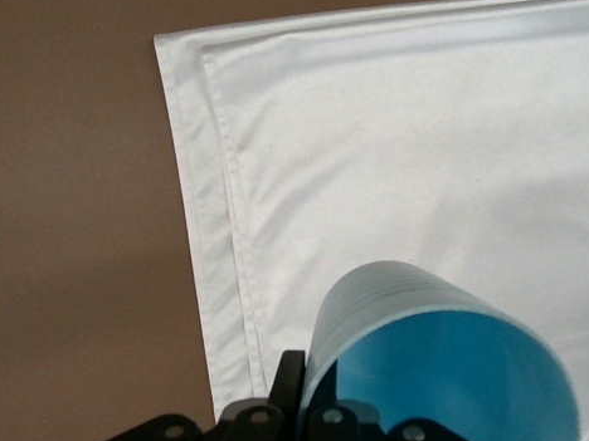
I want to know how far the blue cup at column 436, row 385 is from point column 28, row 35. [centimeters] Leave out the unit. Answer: 45.8
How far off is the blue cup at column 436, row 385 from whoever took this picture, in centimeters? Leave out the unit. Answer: 19.8
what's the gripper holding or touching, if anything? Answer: it looks like it's gripping the rim of a cup that's blue inside.
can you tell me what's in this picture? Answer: a black gripper is at the rim of a cup with a pale outside and blue inside, above a folded white cloth on a brown surface.
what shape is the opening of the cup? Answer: it's round.
